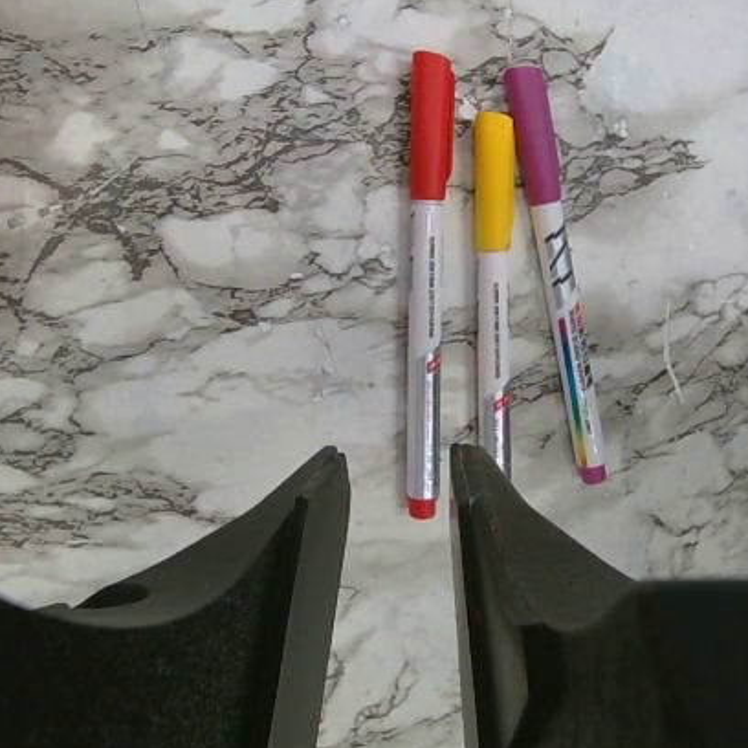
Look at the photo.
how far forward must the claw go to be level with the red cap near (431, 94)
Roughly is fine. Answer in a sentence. Ignoring sideways offset, the red cap near (431, 94) is ahead of the fingertips along the tool axis by 11 cm.
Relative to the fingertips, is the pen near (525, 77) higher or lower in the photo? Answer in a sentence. The pen near (525, 77) is higher in the photo.
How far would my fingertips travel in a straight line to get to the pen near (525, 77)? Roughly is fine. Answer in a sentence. The pen near (525, 77) sits 13 cm from the gripper's fingertips.
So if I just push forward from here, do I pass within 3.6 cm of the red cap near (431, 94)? Yes.
